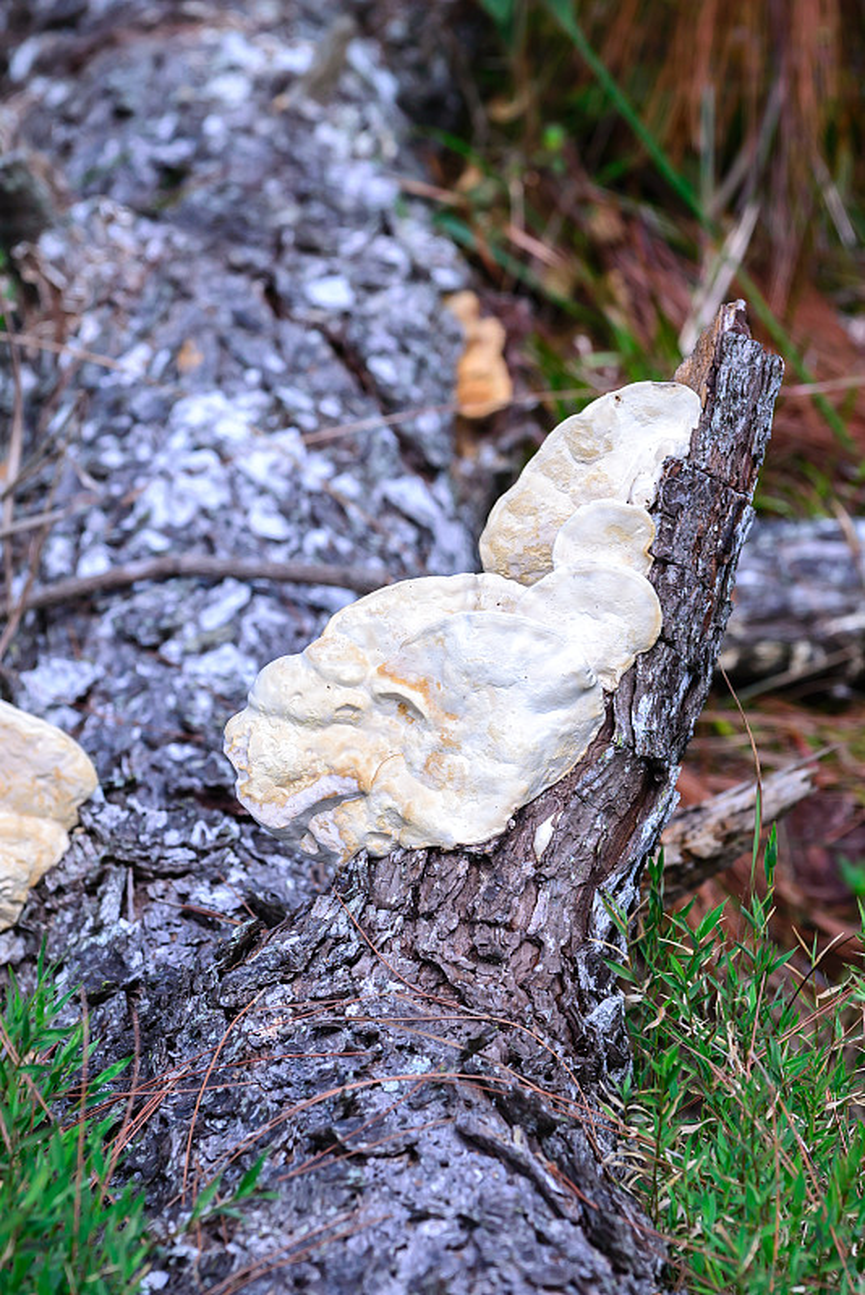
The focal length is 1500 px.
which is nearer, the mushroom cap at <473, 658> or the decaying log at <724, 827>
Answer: the mushroom cap
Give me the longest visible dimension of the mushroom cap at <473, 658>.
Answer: ~215 mm
